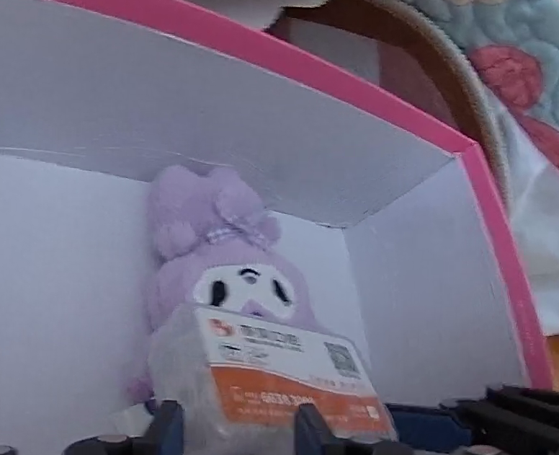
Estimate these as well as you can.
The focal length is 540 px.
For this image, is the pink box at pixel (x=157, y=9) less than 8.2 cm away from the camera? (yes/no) no
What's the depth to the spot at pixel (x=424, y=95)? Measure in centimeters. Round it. 29 cm
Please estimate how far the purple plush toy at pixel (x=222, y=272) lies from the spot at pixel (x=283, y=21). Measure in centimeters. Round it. 18 cm
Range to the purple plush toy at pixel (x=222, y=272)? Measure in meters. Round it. 0.22 m
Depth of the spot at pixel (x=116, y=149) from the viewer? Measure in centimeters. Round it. 24 cm
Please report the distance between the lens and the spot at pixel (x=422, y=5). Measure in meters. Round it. 0.25 m
